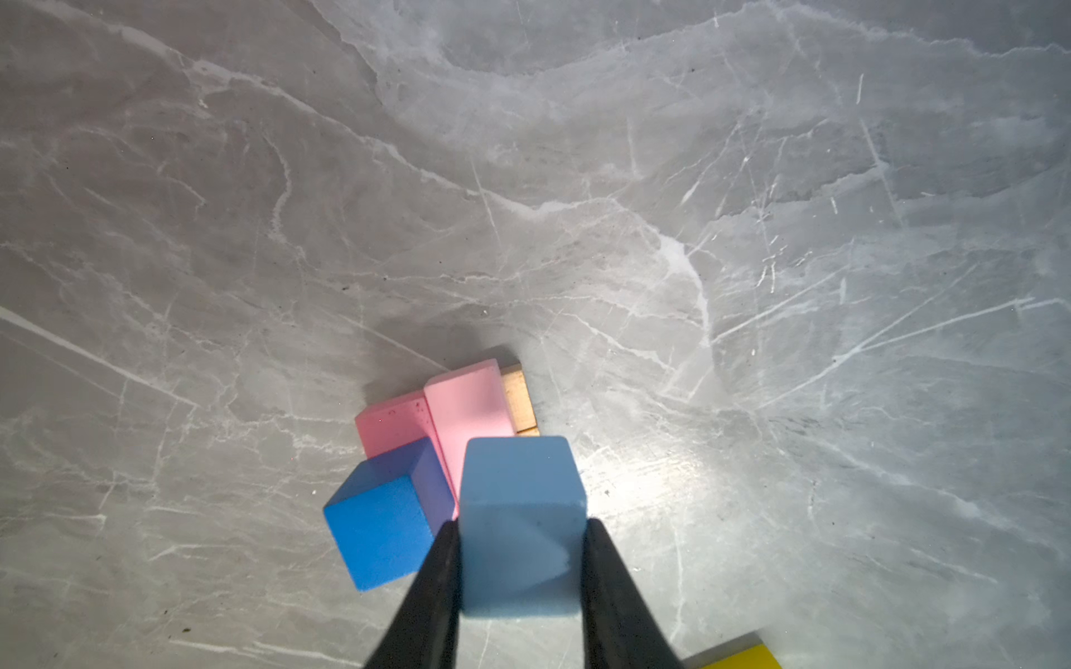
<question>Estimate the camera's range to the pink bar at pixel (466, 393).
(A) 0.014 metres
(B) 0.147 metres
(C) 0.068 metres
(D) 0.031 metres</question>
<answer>B</answer>
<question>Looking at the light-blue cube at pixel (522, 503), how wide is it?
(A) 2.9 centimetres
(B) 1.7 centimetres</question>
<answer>A</answer>
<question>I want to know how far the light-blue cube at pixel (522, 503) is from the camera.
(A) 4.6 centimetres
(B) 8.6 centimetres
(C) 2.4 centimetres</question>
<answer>B</answer>
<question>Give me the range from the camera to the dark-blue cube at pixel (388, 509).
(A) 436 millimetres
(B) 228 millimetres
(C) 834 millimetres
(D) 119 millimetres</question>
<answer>D</answer>
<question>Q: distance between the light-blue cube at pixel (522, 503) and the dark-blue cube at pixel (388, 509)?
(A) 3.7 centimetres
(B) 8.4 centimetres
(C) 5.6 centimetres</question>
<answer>C</answer>
